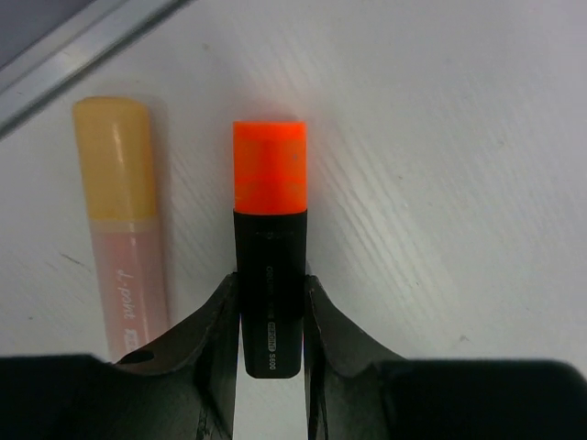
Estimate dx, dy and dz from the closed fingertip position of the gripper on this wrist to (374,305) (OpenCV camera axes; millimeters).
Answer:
(41, 12, 9)

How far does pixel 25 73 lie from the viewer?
131 millimetres

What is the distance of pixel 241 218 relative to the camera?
0.13 m

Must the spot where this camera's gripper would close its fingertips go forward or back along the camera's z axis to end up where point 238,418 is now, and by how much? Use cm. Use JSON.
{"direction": "forward", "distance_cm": 2.1}

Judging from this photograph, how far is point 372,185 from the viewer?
0.14 metres

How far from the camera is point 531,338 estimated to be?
0.17 metres

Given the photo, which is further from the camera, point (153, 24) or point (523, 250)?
point (523, 250)

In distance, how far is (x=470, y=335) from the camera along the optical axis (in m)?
0.16

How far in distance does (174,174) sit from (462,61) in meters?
0.12

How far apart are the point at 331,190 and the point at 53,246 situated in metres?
0.12

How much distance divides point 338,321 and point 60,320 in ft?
0.42

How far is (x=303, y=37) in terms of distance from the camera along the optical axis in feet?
0.42

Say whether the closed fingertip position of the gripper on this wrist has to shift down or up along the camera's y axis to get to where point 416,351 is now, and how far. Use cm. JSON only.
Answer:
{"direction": "down", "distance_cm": 3.5}

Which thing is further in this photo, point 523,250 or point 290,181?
point 523,250

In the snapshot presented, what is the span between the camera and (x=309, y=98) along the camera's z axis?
0.13 metres

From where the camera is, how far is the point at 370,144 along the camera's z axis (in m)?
0.14

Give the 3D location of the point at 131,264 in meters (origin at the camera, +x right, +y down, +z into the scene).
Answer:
(-0.061, 0.015, 0.129)

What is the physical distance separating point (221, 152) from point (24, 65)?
78mm

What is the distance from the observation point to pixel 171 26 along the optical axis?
12.5 centimetres

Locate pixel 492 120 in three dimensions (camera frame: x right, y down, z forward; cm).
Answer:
(7.6, -4.0, 13.9)

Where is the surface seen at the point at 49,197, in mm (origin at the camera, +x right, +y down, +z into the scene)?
(-97, -10, 138)

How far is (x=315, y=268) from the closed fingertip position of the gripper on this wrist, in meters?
0.02

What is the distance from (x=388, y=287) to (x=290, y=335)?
0.155 feet

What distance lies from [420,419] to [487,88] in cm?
14.0

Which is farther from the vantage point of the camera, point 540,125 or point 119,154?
point 540,125
